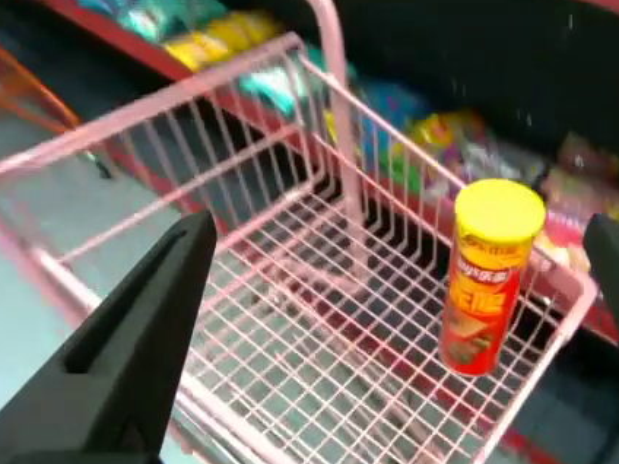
If I'm looking through this camera, how far away is the tube at pixel (486, 277)? 36.3 centimetres
quick q: pixel (0, 19) farther from cam than pixel (403, 63)? Return a boolean. True
Which is at a greater distance from the camera, pixel (78, 207) or pixel (564, 63)? Pixel (78, 207)
